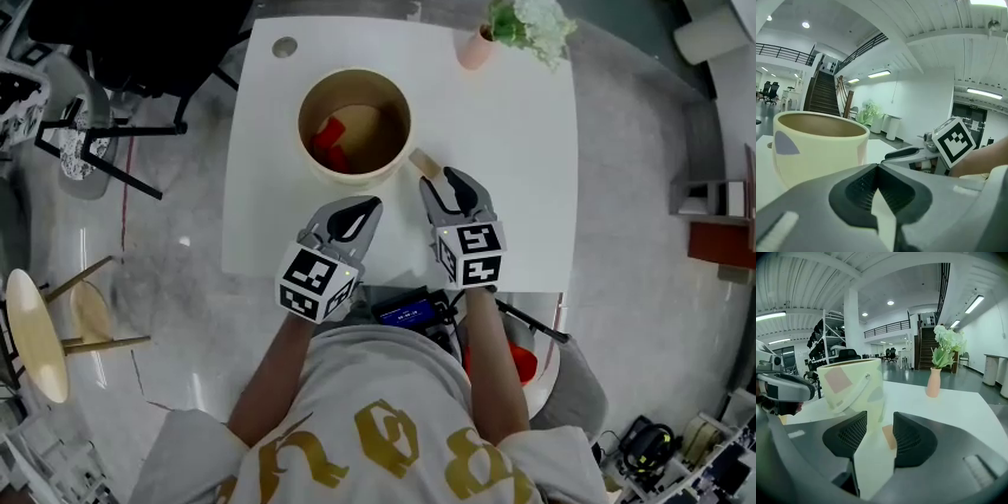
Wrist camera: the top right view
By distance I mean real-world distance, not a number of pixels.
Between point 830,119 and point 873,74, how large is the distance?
10.626 ft

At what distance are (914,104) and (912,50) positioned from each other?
1.520 metres

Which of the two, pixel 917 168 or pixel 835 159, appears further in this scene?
pixel 917 168

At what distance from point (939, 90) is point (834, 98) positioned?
12.917 ft

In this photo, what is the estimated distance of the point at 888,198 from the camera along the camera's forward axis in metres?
0.082

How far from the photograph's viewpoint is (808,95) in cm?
184.4

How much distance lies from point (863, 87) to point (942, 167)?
171.45 inches

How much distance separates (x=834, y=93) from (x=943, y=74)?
432.7 cm

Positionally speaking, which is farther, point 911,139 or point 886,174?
point 911,139

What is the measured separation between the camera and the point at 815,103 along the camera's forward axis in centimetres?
248.2

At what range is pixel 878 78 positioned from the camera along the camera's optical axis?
3380 millimetres

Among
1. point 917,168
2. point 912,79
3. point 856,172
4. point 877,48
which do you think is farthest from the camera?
point 912,79

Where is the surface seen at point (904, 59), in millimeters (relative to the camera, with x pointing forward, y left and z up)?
(2154, -713, 2036)

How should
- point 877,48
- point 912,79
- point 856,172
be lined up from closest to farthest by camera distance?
1. point 856,172
2. point 877,48
3. point 912,79

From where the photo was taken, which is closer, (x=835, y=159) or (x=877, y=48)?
(x=835, y=159)

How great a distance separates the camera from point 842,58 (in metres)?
4.076

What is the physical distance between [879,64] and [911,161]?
333.6cm

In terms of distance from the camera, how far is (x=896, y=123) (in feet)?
8.493

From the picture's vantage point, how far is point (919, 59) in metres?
1.961

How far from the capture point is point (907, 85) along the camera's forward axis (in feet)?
8.693

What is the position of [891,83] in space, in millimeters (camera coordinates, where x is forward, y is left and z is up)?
(3001, -390, 1636)

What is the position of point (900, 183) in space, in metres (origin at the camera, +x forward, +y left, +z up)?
(0.066, -0.017, -0.050)

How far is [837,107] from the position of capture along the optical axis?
3.134 m
